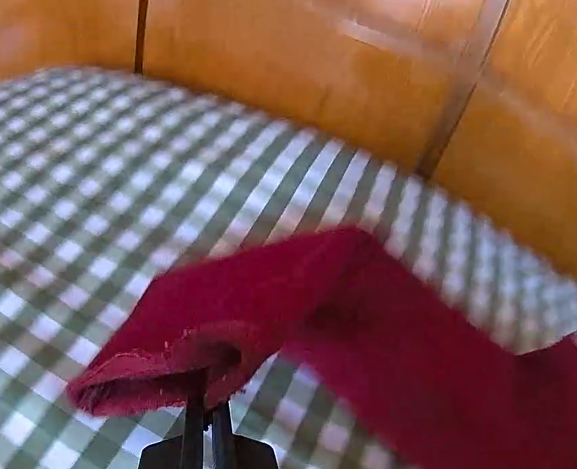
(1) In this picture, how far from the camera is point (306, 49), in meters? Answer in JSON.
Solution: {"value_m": 0.443}
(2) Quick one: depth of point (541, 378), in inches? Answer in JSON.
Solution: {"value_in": 11.1}
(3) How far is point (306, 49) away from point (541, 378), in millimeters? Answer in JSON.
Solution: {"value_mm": 398}
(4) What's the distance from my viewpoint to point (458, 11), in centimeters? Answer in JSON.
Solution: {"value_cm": 36.5}
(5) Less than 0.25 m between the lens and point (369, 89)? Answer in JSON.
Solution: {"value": false}
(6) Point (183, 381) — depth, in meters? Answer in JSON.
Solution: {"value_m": 0.119}
